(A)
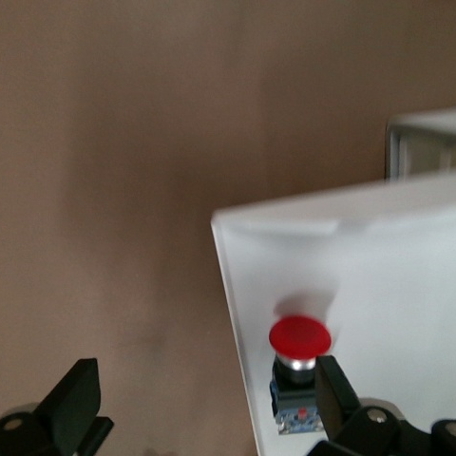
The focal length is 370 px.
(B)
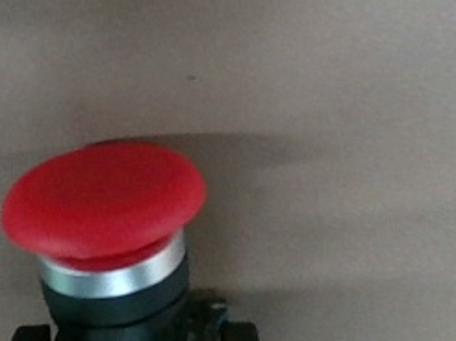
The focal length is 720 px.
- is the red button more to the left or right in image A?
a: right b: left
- a
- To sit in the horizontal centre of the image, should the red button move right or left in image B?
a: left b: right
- b
